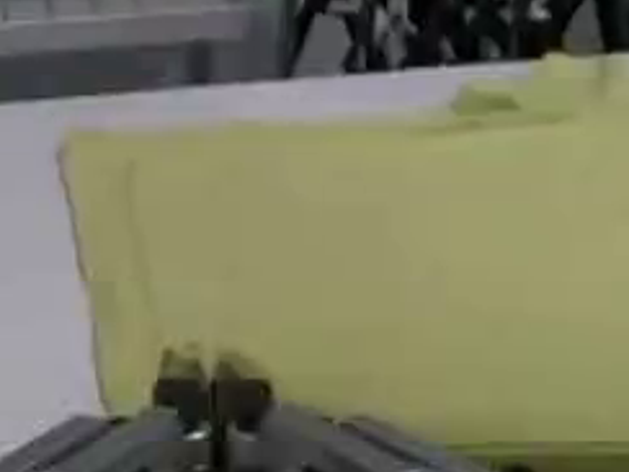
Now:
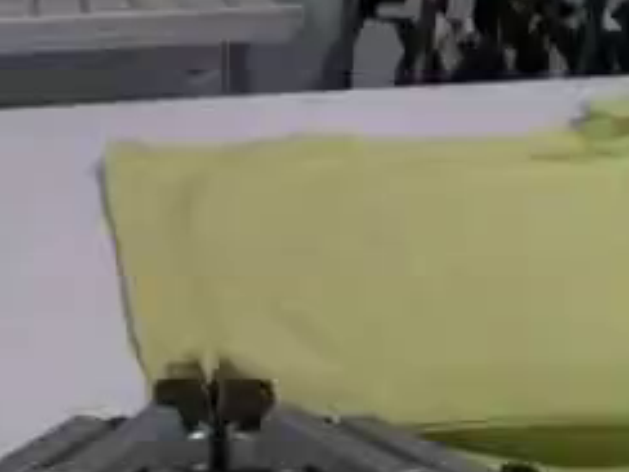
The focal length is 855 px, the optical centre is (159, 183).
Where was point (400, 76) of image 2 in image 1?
[347, 67]
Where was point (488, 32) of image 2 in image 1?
[422, 24]
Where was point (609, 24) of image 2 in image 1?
[539, 14]
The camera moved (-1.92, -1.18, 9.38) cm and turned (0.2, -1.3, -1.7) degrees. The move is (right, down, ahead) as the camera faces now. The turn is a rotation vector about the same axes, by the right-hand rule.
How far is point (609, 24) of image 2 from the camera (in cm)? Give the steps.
Same point in image 1: (539, 14)
Lens distortion: small
Without the rotation = (539, 14) rotated by (-0.2, 1.3, 1.7) degrees = (567, 27)
Parallax in x = 567 - 609 = -42 px
Pixels from centre = 567 - 159 = 408 px
Depth = (focal length × move right - pixels from centre × move ahead) / parallax = (855 × (-1.92) - 408 × 9.38) / (-42) = (-1641.6 - 3827.04) / (-42) = -5468.64 / (-42) = 130.2 cm
